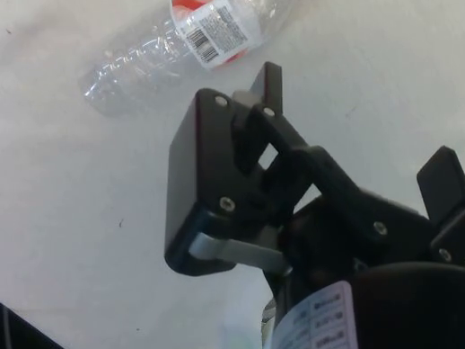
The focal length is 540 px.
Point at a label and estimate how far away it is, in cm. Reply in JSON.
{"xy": [208, 24], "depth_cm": 42.9}
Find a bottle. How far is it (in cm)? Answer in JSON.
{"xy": [232, 9], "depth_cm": 42.2}
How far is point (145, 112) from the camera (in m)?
0.55
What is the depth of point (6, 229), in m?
0.65
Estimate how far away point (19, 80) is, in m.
0.52
